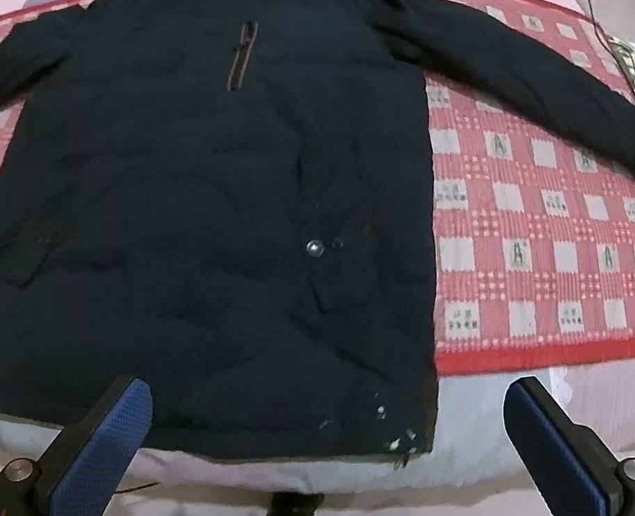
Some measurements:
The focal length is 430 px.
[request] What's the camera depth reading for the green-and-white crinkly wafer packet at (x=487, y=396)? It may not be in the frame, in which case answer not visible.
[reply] not visible
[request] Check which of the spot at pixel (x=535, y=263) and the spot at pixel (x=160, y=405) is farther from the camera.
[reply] The spot at pixel (x=535, y=263) is farther.
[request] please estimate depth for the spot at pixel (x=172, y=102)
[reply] Estimated at 21 in.
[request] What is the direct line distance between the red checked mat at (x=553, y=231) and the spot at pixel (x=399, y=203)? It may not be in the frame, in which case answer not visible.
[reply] Straight line: 9 in.
